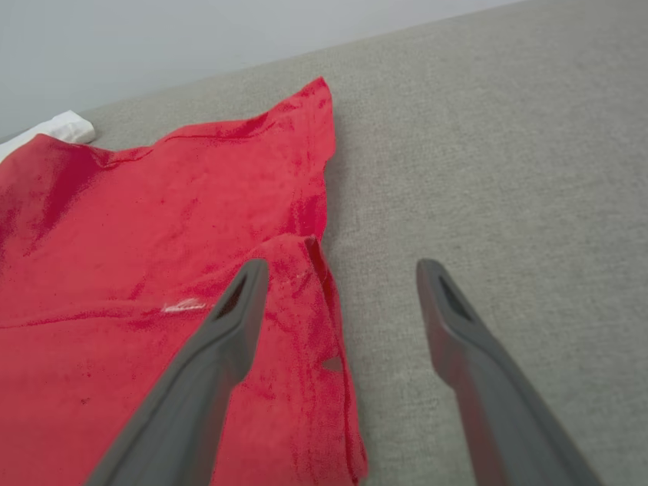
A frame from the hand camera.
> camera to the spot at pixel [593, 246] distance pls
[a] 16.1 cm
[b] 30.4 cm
a
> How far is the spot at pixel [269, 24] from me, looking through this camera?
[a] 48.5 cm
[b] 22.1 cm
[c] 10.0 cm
a
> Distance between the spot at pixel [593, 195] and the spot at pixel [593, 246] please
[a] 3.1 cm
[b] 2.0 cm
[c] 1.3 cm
a
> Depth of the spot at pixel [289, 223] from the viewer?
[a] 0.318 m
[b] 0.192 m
b
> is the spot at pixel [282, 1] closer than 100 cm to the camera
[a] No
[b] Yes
b
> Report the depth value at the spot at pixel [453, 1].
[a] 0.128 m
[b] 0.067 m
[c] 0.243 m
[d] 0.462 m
d
